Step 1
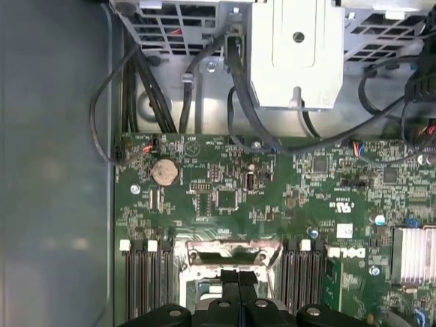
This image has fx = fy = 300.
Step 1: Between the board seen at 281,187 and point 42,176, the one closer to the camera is point 42,176.
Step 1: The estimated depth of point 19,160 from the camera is 0.118 metres.
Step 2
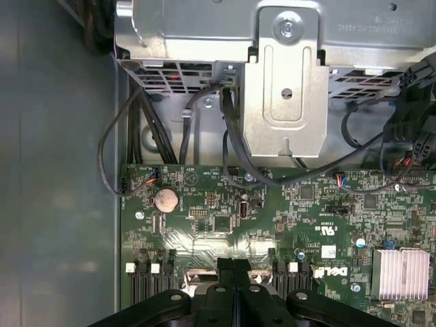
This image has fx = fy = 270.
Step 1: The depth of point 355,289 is 0.242 metres.
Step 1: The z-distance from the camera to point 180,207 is 0.238 metres.
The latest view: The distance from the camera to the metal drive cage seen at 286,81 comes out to 0.153 metres.
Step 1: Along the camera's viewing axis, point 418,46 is 0.202 metres out.
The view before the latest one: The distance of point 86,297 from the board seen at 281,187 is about 0.161 metres.
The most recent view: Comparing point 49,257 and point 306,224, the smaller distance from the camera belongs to point 49,257.
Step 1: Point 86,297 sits 0.192 metres from the camera.
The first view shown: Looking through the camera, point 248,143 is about 0.238 metres away.
